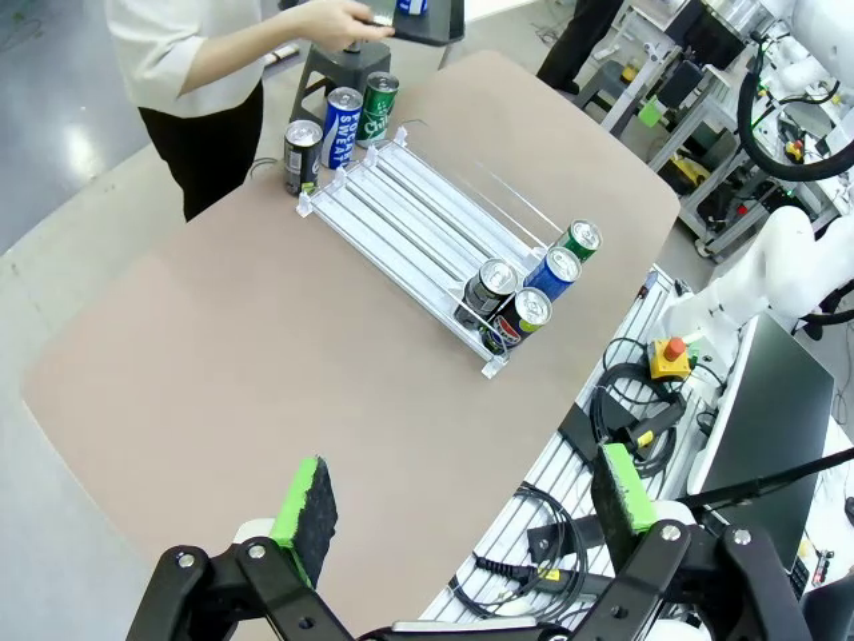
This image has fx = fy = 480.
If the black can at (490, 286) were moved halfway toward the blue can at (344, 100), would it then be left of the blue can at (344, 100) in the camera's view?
no

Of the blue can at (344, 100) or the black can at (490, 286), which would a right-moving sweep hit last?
the black can

